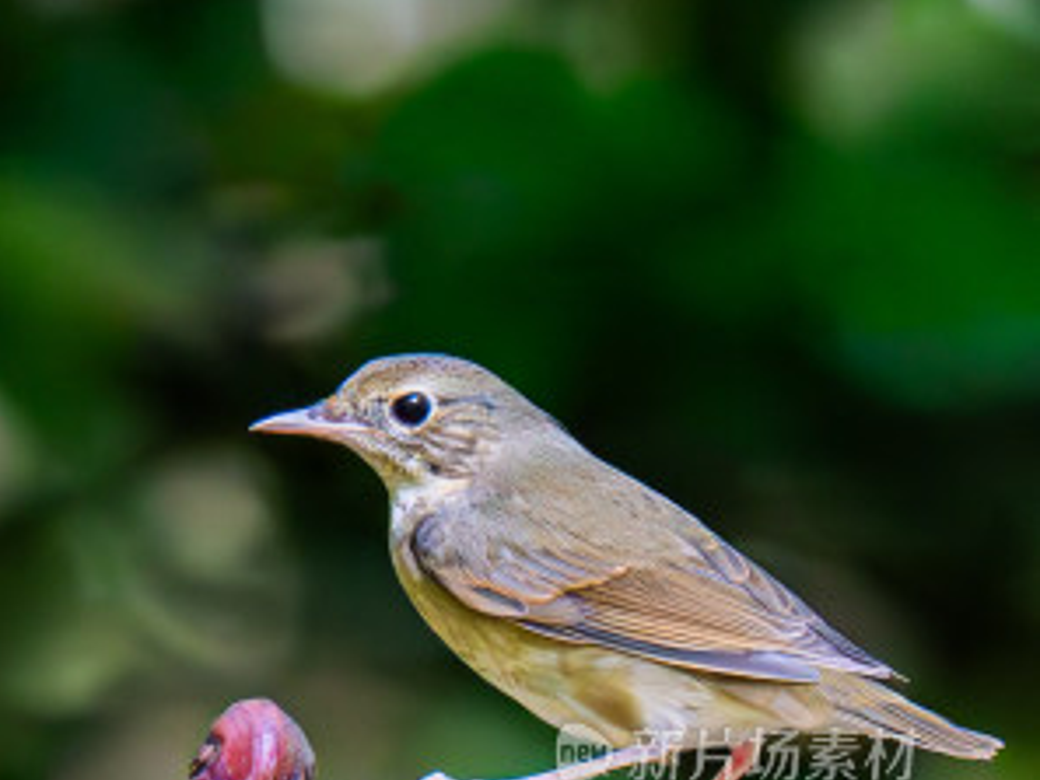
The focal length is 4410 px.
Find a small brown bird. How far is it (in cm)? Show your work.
Location: (597, 592)
Edges: (309, 403), (982, 760)
Apparent size = sqrt((982 - 309)^2 + (760 - 403)^2) = 762 px
Physical size: about 12.6 cm
Depth = focal length * physical size / apparent size = 4410 * 12.6 / 762 = 72.9 cm
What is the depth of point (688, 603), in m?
0.724
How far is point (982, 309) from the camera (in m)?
1.083
